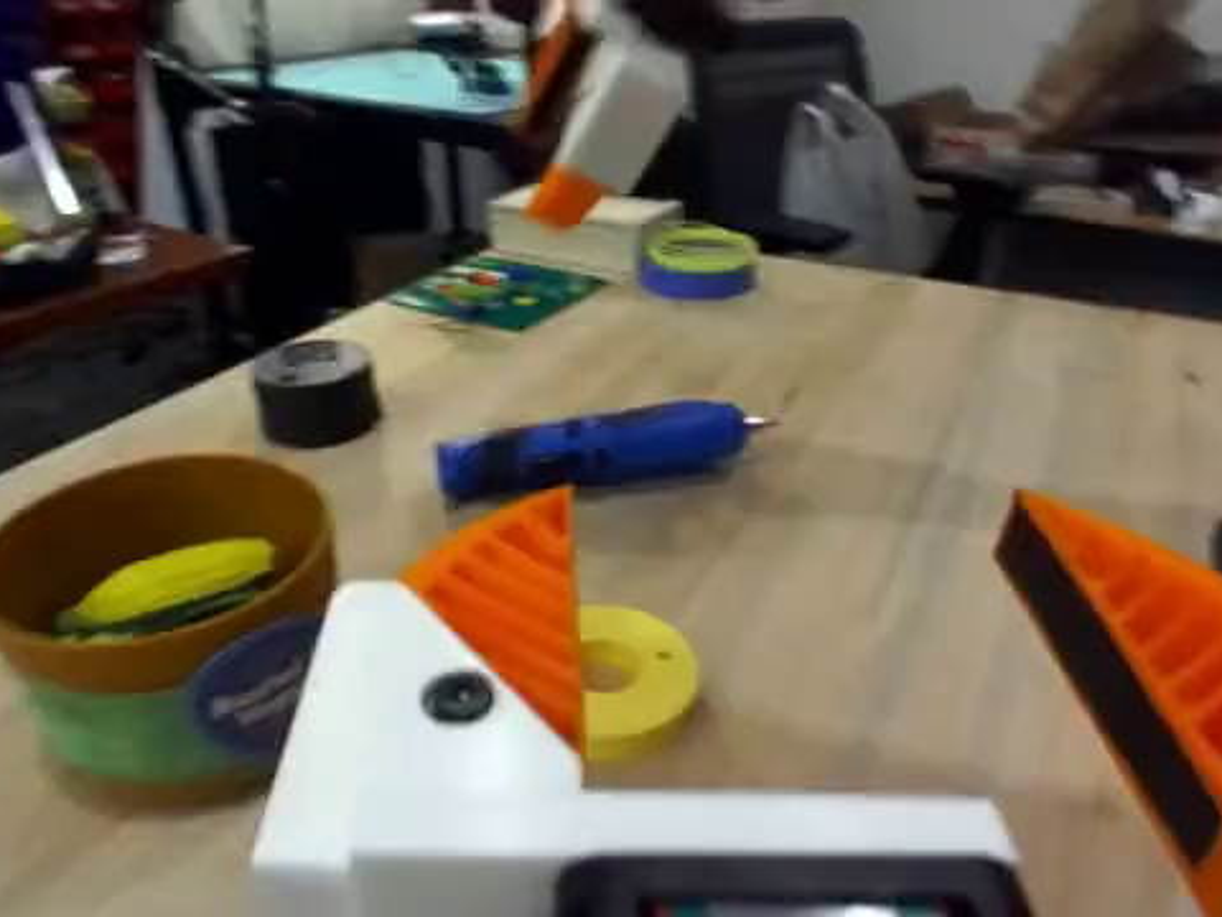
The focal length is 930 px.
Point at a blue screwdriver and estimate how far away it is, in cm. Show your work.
Pixel: (594, 447)
Opposite edges: (597, 413), (607, 487)
Span in the image = √((607 − 597)² + (487 − 413)²) = 75 px
Physical span ≈ 4.7 cm
Distance from the camera = focal length × physical span ÷ span in the image = 930 × 4.7 ÷ 75 = 58.3 cm
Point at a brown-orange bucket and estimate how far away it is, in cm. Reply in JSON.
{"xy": [154, 668], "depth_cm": 32.7}
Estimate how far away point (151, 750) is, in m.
0.347
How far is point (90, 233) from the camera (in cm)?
135.3
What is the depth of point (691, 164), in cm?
155.9
